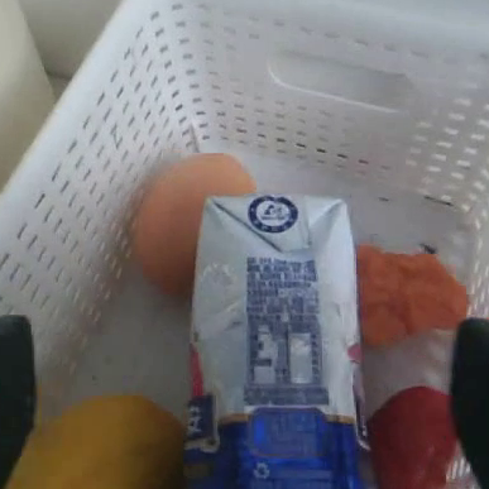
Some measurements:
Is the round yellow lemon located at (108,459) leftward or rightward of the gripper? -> left
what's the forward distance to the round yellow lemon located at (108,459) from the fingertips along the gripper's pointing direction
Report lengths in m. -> around 0.033 m
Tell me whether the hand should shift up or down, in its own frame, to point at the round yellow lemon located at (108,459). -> down
